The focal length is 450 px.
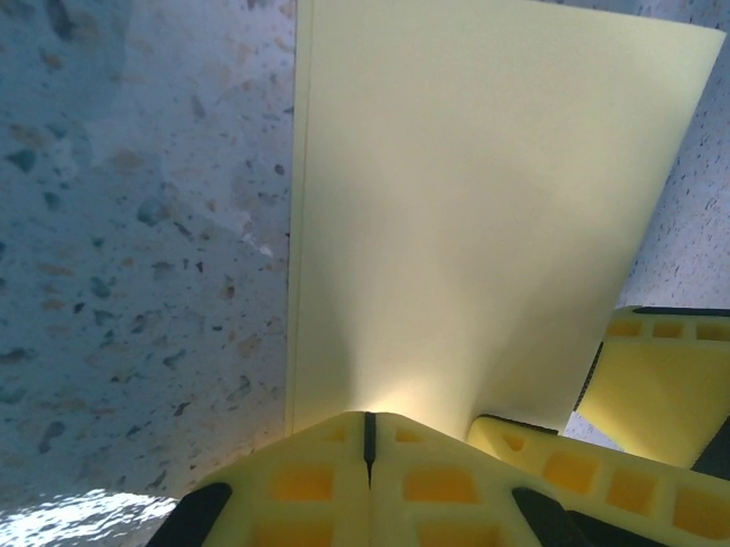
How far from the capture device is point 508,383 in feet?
0.40

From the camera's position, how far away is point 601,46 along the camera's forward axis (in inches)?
3.62

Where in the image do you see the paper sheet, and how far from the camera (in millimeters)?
(479, 205), 93 millimeters

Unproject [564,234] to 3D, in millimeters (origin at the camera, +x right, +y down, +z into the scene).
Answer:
(50, -10, 110)

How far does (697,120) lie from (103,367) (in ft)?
0.63

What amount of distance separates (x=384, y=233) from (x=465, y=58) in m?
0.03

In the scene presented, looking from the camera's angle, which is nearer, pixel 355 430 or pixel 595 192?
pixel 355 430

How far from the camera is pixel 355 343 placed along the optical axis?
89 mm

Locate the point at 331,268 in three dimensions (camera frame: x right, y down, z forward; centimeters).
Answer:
(-0.6, -0.1, 7.9)

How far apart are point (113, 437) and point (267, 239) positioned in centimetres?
3.8

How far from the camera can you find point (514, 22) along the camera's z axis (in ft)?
0.26

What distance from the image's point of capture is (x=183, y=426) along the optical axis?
0.07 m

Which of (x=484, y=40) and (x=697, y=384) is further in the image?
(x=697, y=384)

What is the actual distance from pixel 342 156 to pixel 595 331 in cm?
10.0

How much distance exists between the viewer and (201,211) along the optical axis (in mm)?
61

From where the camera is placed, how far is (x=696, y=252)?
220 mm

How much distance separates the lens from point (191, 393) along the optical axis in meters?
0.07

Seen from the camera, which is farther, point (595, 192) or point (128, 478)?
point (595, 192)
